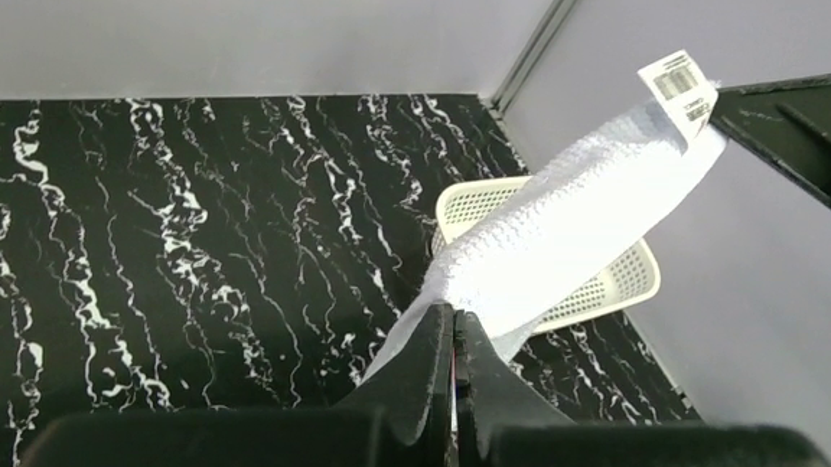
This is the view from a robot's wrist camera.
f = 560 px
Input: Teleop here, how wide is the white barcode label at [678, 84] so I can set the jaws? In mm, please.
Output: 37 millimetres
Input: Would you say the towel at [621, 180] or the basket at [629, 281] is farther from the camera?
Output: the basket
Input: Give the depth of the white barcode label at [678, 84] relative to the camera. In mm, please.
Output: 268 millimetres
